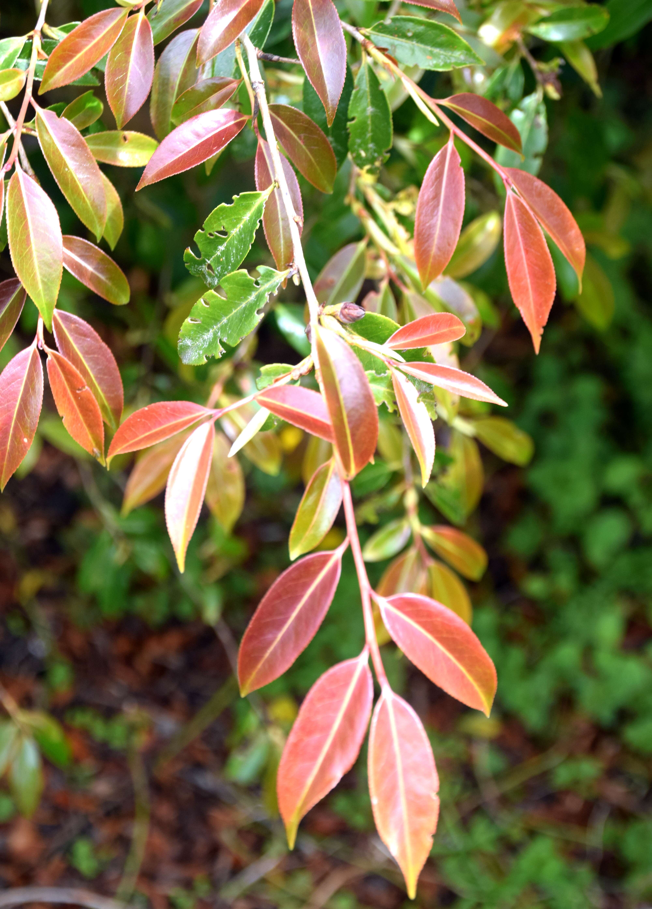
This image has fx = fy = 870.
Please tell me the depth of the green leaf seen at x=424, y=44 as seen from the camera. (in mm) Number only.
318
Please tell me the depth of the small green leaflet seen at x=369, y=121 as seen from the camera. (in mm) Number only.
339
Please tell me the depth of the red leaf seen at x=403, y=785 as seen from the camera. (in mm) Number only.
266
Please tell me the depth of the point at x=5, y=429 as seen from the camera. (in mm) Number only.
289
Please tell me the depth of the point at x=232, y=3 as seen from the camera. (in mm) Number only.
285
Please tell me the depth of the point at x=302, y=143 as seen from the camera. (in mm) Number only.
320
